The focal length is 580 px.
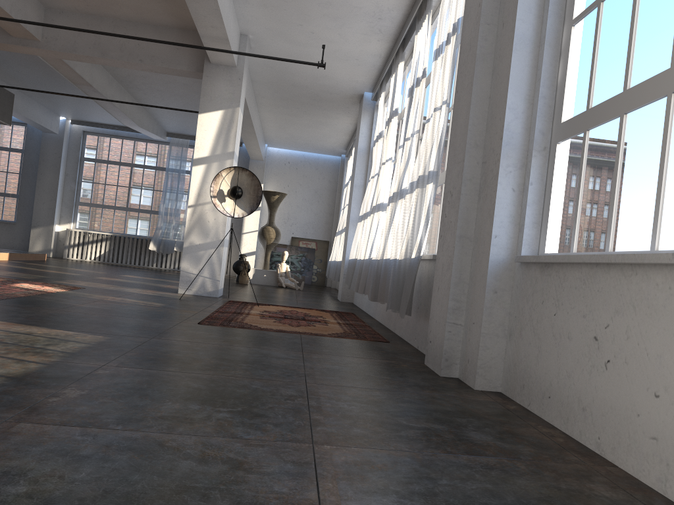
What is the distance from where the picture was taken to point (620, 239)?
273cm

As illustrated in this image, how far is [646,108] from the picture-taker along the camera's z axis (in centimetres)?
265

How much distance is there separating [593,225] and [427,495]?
5.88 ft

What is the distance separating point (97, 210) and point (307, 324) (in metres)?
13.0

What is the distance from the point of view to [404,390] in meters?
3.38

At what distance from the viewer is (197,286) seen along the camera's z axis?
870 centimetres

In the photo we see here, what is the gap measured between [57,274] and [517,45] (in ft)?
28.8

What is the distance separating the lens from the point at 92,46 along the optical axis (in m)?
8.65

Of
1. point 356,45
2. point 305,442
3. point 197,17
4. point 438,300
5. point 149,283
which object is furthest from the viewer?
point 149,283

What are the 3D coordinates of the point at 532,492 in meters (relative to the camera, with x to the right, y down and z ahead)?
(0.57, 0.76, 1.95)

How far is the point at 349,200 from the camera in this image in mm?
11512

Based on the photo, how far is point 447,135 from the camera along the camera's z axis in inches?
220

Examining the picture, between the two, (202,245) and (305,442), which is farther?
(202,245)

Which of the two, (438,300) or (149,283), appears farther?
(149,283)

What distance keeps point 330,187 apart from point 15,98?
8.44 meters

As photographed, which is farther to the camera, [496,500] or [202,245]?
[202,245]

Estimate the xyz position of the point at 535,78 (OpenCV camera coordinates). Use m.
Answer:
(1.10, -1.18, 3.69)

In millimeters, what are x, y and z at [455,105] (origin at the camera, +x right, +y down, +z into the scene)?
(712, -1221, 4453)

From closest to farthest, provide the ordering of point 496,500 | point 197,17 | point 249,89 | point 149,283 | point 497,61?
point 496,500
point 497,61
point 197,17
point 149,283
point 249,89

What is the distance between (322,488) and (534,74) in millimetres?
2945

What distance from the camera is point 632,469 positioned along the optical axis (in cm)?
226

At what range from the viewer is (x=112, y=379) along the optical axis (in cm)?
287

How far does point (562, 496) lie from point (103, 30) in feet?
30.0
